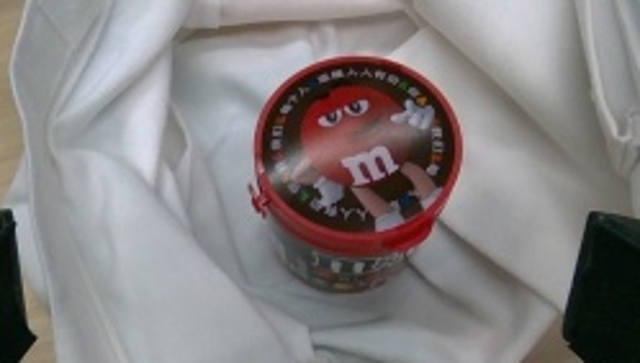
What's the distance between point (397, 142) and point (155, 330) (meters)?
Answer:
0.095 meters
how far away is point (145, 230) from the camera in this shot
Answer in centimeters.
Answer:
Approximately 18.6 centimeters.
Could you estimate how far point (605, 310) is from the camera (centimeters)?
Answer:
Approximately 8.9 centimeters.
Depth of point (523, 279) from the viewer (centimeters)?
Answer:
21.1 centimeters from the camera.
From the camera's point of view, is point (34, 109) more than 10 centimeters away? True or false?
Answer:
true
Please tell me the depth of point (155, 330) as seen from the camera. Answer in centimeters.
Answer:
The depth is 16.8 centimeters.
